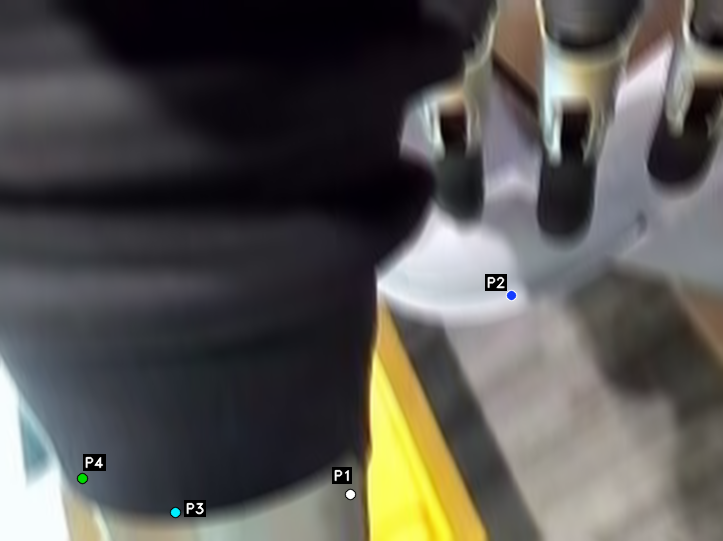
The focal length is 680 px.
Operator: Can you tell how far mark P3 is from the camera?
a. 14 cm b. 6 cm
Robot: b
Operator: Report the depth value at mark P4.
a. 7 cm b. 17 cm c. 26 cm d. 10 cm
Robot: a
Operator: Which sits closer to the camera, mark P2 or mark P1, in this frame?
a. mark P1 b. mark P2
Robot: a
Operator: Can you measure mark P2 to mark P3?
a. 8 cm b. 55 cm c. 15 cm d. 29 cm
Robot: c
